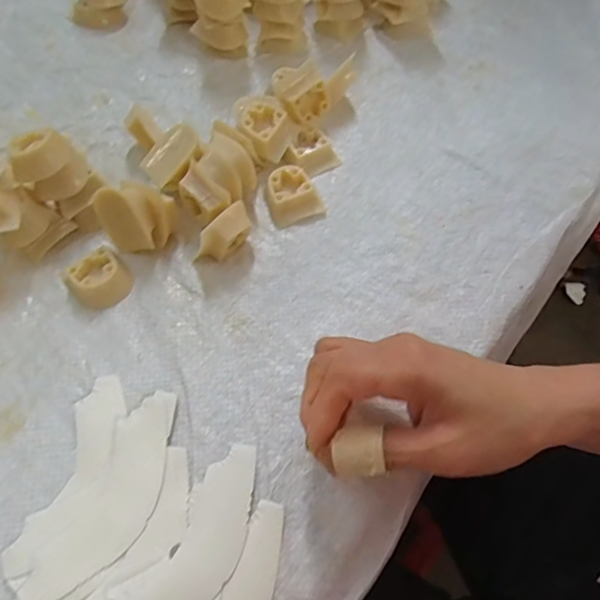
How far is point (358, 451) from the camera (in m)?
0.224
